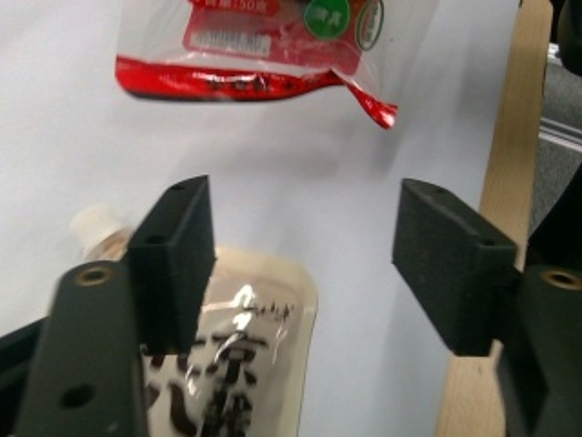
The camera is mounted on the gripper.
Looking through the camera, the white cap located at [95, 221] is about 15.2 centimeters away.
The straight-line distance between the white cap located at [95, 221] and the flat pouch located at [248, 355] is 7.9 centimeters.
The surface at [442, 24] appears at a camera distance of 27.8 centimeters.
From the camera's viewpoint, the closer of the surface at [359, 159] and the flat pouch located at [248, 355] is the flat pouch located at [248, 355].
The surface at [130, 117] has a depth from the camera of 19.7 centimeters.
